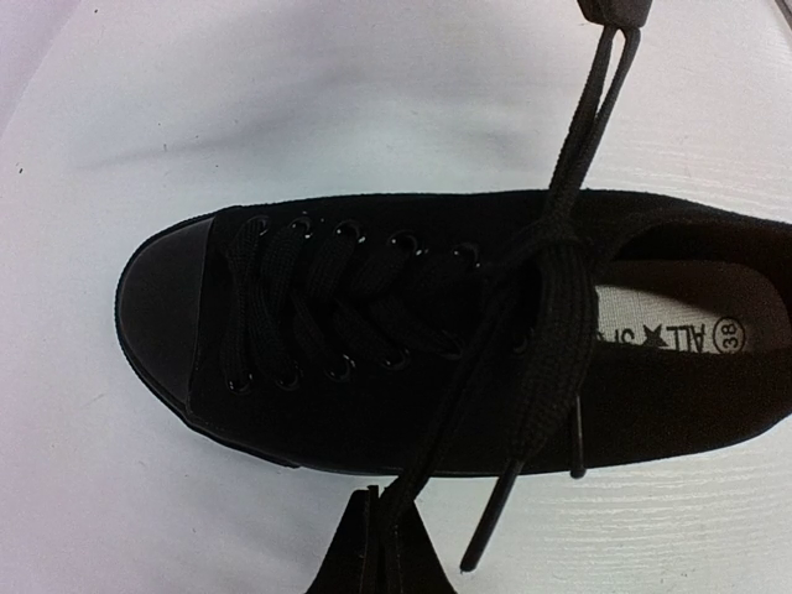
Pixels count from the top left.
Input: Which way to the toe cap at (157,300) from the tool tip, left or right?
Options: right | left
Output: left
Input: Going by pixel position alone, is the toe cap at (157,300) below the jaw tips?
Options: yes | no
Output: no
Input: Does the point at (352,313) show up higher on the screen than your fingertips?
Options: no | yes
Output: yes
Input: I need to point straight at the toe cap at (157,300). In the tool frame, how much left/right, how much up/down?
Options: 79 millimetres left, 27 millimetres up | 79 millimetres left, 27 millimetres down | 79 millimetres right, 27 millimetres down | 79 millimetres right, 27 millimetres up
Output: 79 millimetres left, 27 millimetres up
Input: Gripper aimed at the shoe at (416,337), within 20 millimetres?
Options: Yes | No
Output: No
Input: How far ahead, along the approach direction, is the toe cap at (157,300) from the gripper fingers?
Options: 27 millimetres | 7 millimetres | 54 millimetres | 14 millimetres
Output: 54 millimetres
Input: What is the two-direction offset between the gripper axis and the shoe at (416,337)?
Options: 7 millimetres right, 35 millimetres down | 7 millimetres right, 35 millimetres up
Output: 7 millimetres right, 35 millimetres up
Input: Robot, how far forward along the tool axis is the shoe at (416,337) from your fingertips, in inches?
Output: 0.9 inches
